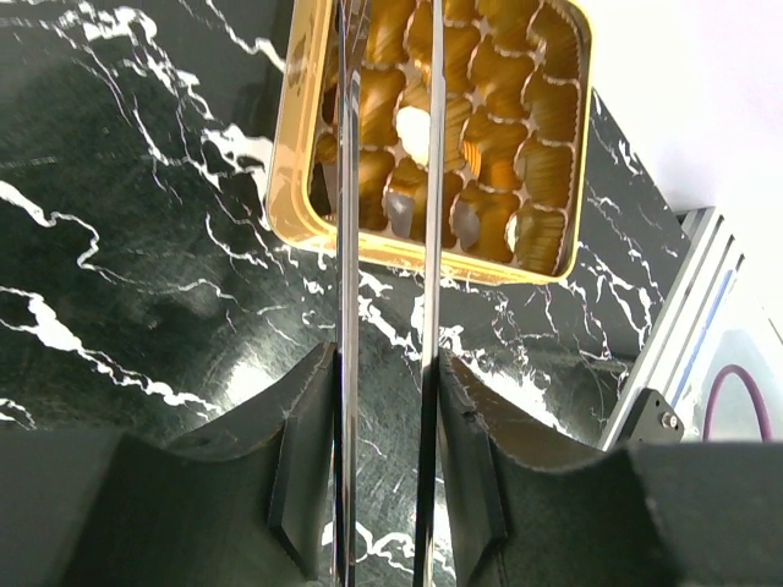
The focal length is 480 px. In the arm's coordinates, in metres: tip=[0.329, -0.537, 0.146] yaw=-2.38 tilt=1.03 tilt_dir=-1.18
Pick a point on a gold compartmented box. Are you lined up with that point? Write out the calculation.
Gold compartmented box: at (518, 54)
Spot straight below the gripper: (267, 344)
Error right in the picture ≈ 0.132 m
Error up in the picture ≈ 0.179 m
Picture right, in the arm's axes = (cos(yaw), sin(yaw)) = (cos(-2.38), sin(-2.38)) = (-0.724, -0.690)
Picture up, in the arm's axes = (-sin(yaw), cos(yaw)) = (0.690, -0.724)
Move = error right × picture right + error up × picture up = 0.132 × (-0.724, -0.690) + 0.179 × (0.690, -0.724) = (0.028, -0.221) m
New position = tip + move = (0.329, -0.537) + (0.028, -0.221) = (0.357, -0.758) m
Length of the move = √(0.028² + (-0.221)²) = 0.223 m
Lined up (within 0.02 m)? 0.223 ≥ 0.02, so no
